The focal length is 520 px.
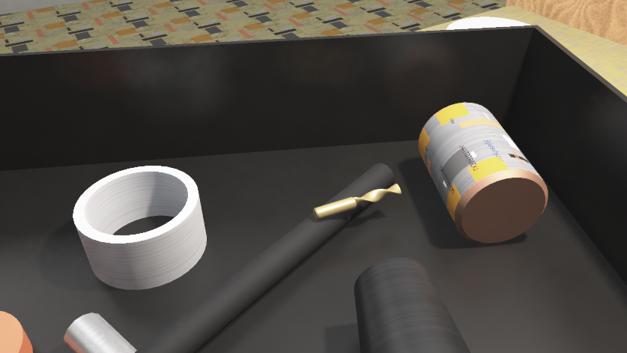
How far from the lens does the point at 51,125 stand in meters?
0.49

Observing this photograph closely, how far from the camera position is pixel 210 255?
41.7cm

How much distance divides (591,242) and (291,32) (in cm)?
241.2

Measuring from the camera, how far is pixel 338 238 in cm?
43.1

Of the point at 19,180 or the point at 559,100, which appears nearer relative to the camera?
the point at 559,100

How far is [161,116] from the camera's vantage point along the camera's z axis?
1.631 feet

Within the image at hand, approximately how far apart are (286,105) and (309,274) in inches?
7.10

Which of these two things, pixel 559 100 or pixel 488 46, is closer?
pixel 559 100

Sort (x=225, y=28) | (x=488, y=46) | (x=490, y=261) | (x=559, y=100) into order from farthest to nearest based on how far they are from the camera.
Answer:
(x=225, y=28), (x=488, y=46), (x=559, y=100), (x=490, y=261)

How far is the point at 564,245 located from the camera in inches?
16.57

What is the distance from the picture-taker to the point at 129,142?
1.674ft

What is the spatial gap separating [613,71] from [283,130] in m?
0.46

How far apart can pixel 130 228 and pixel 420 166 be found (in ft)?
0.90

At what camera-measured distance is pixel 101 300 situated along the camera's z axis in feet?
1.25

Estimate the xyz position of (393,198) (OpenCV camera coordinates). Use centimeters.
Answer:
(7.3, 2.0, 47.2)

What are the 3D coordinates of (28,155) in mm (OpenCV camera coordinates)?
(-275, -20, 506)

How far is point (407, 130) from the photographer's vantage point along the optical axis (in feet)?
1.77

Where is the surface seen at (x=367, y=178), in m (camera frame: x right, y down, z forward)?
(0.047, 0.002, 0.453)

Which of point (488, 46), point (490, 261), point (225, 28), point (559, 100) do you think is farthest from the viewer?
point (225, 28)

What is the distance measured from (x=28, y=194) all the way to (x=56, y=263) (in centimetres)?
10.6

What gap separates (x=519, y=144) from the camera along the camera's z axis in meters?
0.53

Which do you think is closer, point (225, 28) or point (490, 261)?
point (490, 261)

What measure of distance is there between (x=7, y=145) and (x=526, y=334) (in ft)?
1.57
